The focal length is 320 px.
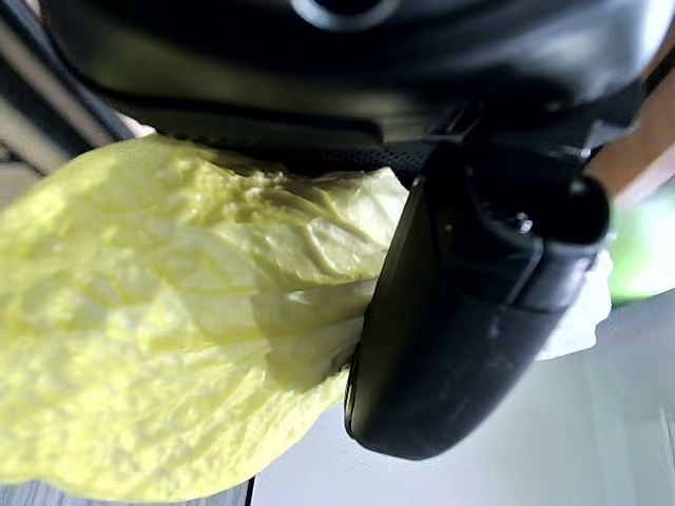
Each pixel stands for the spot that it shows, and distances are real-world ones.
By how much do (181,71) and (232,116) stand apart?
1.1cm

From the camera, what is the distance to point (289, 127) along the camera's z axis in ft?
0.21

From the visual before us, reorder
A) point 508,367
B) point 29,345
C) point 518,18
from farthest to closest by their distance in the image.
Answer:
point 29,345 → point 508,367 → point 518,18

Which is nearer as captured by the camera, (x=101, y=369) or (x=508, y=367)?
(x=508, y=367)

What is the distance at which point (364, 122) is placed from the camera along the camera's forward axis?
6.0 centimetres

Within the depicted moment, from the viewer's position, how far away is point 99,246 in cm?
9.8

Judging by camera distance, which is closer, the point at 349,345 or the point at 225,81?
the point at 225,81

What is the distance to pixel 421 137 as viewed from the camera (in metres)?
0.07

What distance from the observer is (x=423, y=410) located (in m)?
0.07

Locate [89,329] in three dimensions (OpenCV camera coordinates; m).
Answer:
(-0.080, 0.018, 0.096)

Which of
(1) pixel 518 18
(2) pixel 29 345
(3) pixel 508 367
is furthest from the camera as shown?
(2) pixel 29 345

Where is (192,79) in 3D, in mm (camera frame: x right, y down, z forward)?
(-28, -32, 55)

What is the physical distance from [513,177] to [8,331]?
0.14 metres

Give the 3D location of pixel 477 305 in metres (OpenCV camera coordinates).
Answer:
(0.021, 0.006, 0.054)

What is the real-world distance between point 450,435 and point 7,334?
0.422 feet

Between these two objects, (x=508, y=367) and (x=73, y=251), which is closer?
(x=508, y=367)

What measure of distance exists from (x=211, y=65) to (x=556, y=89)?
0.05 metres

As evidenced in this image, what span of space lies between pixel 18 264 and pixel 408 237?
12.0cm

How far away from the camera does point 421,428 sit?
0.07 m

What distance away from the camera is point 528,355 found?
6.1 cm

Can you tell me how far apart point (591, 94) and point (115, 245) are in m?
0.12

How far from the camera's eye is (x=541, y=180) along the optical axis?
5.2cm

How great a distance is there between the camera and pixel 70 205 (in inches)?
3.88
